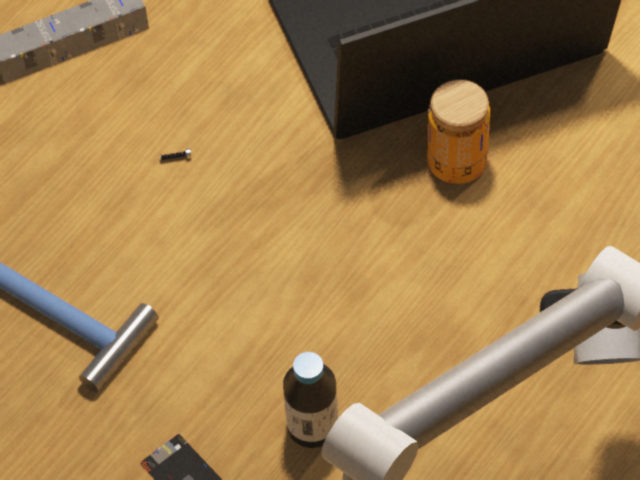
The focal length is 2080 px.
The real-world distance between the jar at (458,132) and the hammer at (84,326) is approximately 0.5 m.
The photo places the hammer at (84,326) at a depth of 2.3 m.
Of the jar at (458,132) and the surface at (376,421), the more distant from the viewpoint is the jar at (458,132).
Measured from the camera, the laptop at (430,49) is 2.3 m away.
Looking through the camera, the bottle at (310,400) is about 2.1 m away.
Taking depth into account, the bottle at (310,400) and the surface at (494,59) are 0.5 m apart.
